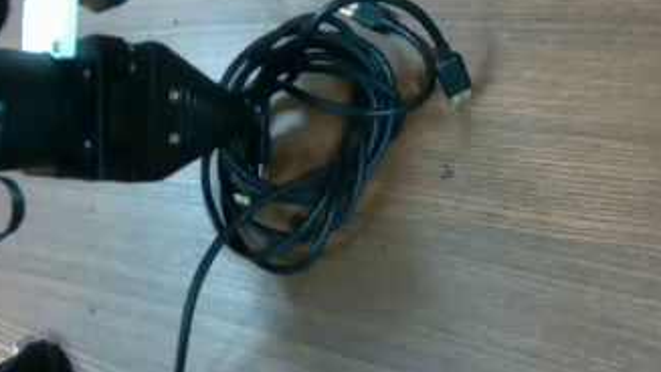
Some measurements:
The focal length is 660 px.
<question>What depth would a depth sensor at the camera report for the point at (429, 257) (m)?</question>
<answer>0.344</answer>
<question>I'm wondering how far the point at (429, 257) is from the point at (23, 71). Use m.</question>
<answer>0.210</answer>
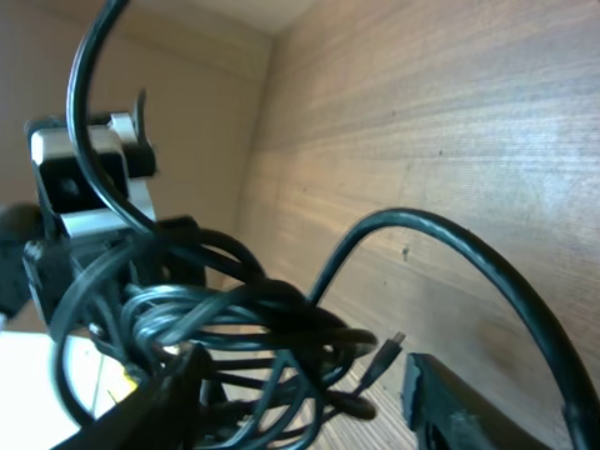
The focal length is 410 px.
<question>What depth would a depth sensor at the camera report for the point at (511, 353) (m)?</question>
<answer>0.278</answer>
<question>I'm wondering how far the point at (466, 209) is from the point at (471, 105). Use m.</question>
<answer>0.093</answer>
